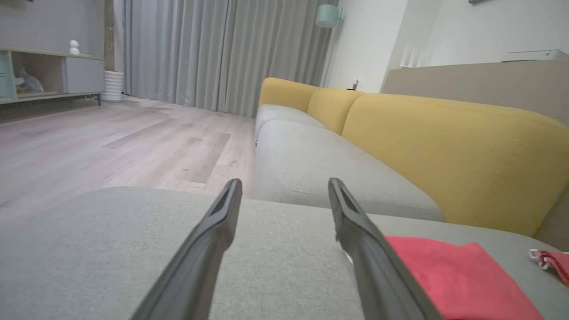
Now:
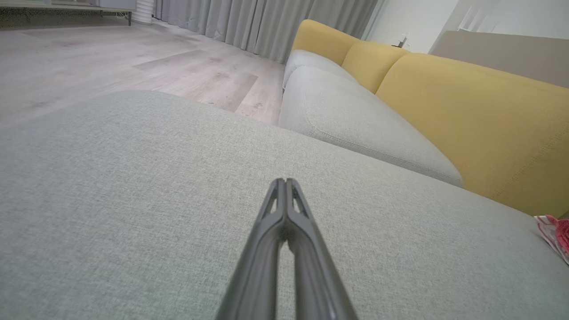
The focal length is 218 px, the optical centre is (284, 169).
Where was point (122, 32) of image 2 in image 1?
[92, 113]
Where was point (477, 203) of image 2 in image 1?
[455, 240]
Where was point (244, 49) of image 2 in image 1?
[215, 110]
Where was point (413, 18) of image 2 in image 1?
[360, 63]
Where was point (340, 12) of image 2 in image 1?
[296, 66]
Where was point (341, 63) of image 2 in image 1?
[306, 110]
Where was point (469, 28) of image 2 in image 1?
[409, 65]
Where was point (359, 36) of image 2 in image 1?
[318, 83]
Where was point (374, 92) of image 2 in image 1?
[340, 134]
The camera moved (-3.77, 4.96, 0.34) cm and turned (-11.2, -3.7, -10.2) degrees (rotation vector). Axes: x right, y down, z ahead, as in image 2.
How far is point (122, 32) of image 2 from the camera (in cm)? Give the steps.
In image 1: (92, 113)
Lens distortion: too large to triangulate
Estimated depth ≈ 193.1 cm
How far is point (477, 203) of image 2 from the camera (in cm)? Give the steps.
In image 1: (455, 240)
Lens distortion: too large to triangulate
Estimated depth ≈ 39.8 cm
